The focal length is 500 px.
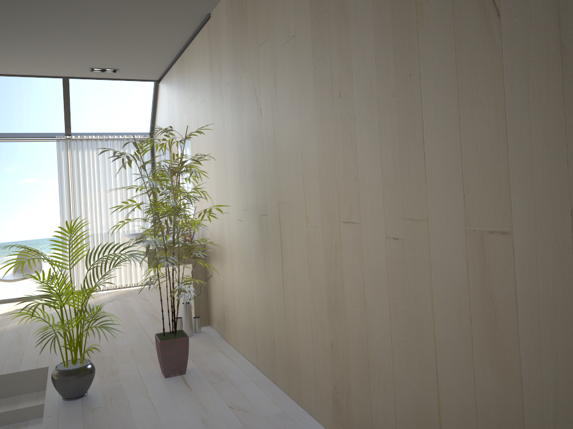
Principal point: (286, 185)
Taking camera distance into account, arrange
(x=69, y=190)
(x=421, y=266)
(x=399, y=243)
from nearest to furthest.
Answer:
(x=421, y=266)
(x=399, y=243)
(x=69, y=190)

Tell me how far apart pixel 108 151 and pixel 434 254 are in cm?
580

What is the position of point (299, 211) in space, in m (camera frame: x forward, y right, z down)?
(2.74, 0.07, 0.15)

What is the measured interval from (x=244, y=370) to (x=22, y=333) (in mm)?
2606

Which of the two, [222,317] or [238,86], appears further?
[222,317]

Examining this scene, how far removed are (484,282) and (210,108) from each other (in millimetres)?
3173

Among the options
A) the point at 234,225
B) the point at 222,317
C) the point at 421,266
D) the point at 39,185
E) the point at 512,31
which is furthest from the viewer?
the point at 39,185

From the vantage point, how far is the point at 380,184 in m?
2.02

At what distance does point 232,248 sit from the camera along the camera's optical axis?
12.8 feet

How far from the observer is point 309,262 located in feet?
8.70

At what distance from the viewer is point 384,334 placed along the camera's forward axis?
2.04m

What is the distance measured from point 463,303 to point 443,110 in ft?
2.10

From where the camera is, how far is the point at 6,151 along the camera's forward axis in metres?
15.3

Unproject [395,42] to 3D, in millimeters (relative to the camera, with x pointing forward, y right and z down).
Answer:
(1890, 415, -545)

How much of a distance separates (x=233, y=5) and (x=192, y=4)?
50 centimetres

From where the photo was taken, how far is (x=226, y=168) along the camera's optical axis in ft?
12.9

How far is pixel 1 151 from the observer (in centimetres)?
1524

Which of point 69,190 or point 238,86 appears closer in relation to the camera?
point 238,86

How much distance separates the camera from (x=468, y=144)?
5.16ft

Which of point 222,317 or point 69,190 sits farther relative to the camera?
point 69,190

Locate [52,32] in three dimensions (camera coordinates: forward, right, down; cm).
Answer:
(441, -208, -136)

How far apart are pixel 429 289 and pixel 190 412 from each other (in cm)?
177

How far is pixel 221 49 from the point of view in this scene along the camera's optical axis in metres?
3.90
